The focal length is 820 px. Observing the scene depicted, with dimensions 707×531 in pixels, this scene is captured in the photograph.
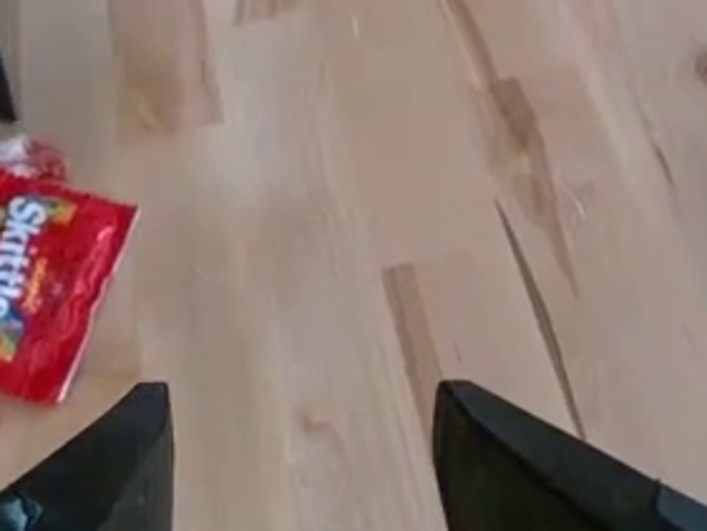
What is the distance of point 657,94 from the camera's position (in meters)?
0.301

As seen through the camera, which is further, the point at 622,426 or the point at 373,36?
the point at 373,36

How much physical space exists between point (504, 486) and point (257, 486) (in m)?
0.178

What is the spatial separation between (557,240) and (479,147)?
0.045 meters

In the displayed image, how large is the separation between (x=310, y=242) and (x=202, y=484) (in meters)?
0.092

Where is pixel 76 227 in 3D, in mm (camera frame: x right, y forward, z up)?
(-104, 299, 14)

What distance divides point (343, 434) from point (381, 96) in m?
0.132

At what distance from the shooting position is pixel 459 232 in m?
0.285

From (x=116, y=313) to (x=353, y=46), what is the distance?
14.1 centimetres

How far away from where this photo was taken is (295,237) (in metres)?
0.293

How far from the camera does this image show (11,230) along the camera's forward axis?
0.293 m

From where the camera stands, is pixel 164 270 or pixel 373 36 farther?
pixel 373 36

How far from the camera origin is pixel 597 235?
27.9 centimetres

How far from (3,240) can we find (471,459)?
0.244 meters

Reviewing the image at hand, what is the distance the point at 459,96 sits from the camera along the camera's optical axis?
12.27 inches

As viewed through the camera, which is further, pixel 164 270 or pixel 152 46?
pixel 152 46

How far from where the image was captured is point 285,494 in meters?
0.250

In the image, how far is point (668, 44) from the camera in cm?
31.0

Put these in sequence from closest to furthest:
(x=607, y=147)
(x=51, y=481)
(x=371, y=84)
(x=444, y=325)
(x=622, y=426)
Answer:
1. (x=51, y=481)
2. (x=622, y=426)
3. (x=444, y=325)
4. (x=607, y=147)
5. (x=371, y=84)

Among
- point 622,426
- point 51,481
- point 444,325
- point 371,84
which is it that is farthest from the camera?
point 371,84

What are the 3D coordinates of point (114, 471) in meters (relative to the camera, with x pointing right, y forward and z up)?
(-0.022, 0.074, -0.019)

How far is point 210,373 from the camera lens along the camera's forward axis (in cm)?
27.2

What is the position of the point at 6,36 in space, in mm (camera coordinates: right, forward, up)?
(-160, 361, 106)
